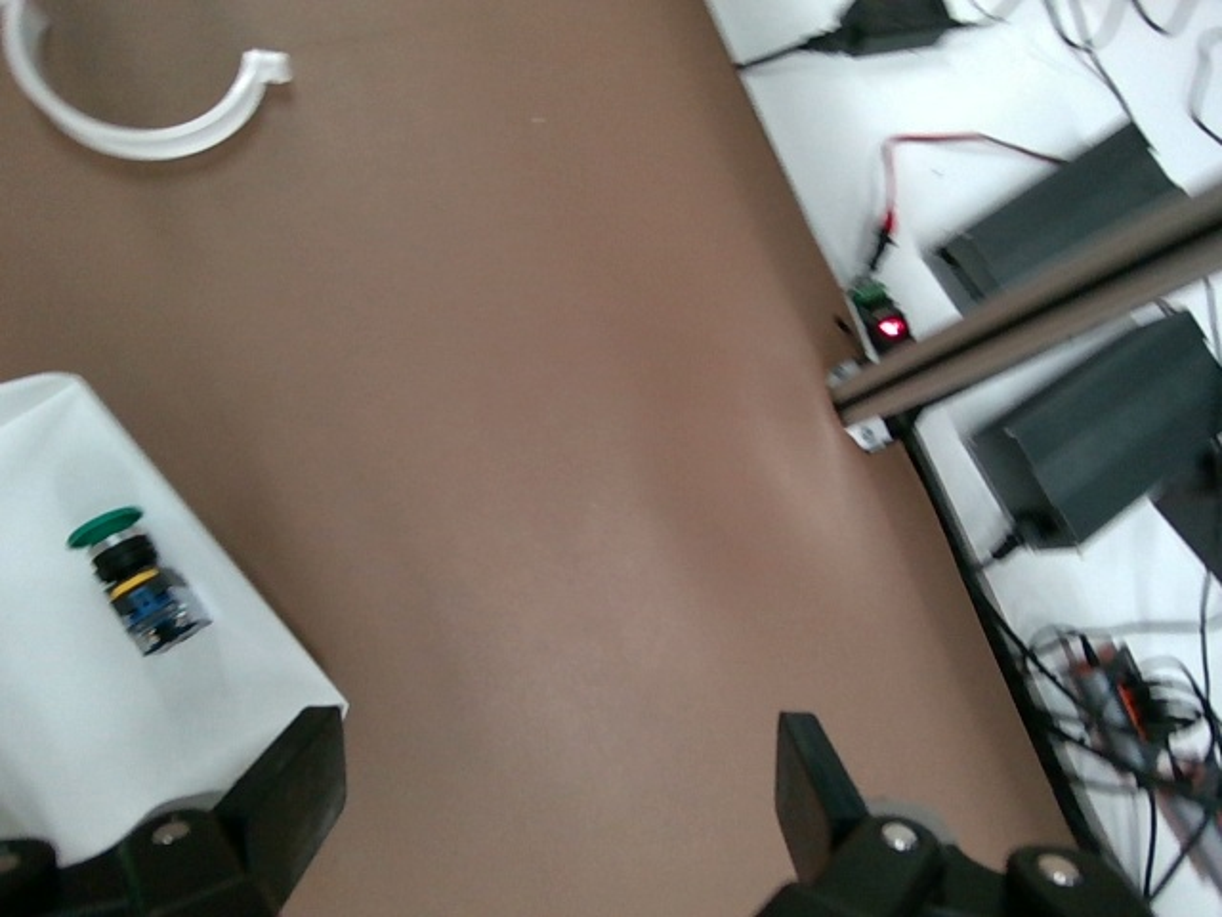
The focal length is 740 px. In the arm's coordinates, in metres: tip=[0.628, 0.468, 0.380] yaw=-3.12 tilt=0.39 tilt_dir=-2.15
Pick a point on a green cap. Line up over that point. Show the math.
Green cap: pixel (125, 516)
Where the gripper would land: (478, 649)
Gap right in the image ≈ -0.198 m
Gap up in the image ≈ 0.078 m
Image right, in the arm's axes = (cos(yaw), sin(yaw)) = (cos(-3.12), sin(-3.12)) = (-1.000, -0.022)
Image up, in the arm's axes = (-sin(yaw), cos(yaw)) = (0.022, -1.000)
Move = gap right × image right + gap up × image up = -0.198 × (-1.000, -0.022) + 0.078 × (0.022, -1.000) = (0.200, -0.074) m
Target = tip + move = (0.628, 0.468) + (0.200, -0.074) = (0.828, 0.394) m
Distance to move = √(0.200² + (-0.074)²) = 0.213 m
Lined up before the move (within 0.02 m)? 0.213 ≥ 0.02, so no
